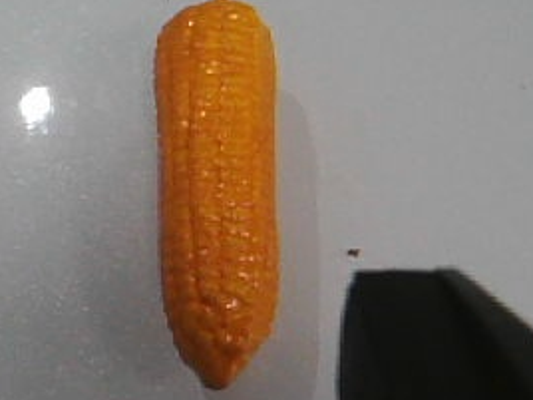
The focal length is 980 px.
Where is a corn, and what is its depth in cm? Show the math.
Location: (213, 54)
Edge pixels: (214, 1), (220, 389)
Size in the image = √((220 − 214)² + (389 − 1)²) = 388 px
Real size ≈ 13.3 cm
Distance from the camera = focal length × real size / size in the image = 980 × 13.3 / 388 = 33.6 cm
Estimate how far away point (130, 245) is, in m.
0.36
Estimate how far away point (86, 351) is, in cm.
34.2
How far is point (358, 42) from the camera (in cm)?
38.6
